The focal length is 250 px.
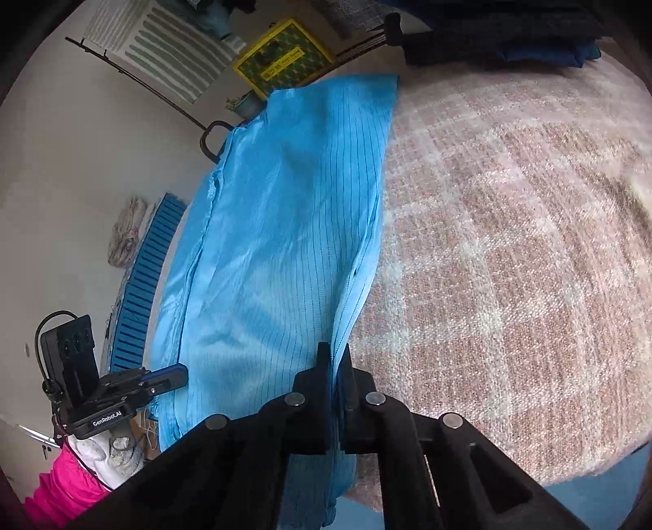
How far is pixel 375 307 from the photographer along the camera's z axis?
14.2 centimetres

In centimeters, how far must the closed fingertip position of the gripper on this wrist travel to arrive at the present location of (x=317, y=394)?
4.4

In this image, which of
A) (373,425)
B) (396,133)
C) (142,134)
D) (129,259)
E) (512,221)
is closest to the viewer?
(373,425)

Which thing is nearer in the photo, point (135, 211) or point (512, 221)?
point (512, 221)

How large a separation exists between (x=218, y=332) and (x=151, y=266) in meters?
1.97

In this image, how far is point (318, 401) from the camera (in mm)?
82

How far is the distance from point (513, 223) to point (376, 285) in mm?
90

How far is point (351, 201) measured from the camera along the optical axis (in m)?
0.17

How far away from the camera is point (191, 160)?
1625mm

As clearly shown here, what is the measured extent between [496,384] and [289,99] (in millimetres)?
507

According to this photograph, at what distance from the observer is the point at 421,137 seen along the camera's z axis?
17.0 centimetres

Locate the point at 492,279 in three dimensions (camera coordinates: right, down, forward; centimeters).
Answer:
(8.3, -0.2, 10.7)

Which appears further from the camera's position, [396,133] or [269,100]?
[269,100]

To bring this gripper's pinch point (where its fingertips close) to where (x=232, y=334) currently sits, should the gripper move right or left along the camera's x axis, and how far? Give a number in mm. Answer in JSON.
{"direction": "left", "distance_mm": 83}

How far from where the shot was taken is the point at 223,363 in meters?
0.19

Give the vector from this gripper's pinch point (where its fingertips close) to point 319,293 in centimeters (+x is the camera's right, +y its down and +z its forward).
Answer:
(-0.6, -3.0, 3.4)

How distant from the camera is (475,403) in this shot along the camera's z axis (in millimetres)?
90

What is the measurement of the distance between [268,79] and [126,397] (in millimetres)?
1114

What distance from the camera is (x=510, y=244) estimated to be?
105 mm

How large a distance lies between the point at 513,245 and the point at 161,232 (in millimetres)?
2318

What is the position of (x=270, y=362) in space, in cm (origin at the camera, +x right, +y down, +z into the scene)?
(-3.9, 5.5, 16.3)

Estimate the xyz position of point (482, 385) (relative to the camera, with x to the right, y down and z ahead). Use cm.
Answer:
(7.1, 4.7, 9.2)

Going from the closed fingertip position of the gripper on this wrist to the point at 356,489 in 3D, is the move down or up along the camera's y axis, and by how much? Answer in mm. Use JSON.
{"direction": "down", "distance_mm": 76}

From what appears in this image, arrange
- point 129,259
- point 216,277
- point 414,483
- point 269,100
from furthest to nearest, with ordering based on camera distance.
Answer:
point 129,259 > point 269,100 > point 216,277 > point 414,483

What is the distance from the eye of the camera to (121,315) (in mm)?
1372

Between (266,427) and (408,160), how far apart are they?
18.9cm

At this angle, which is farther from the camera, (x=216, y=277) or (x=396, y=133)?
(x=216, y=277)
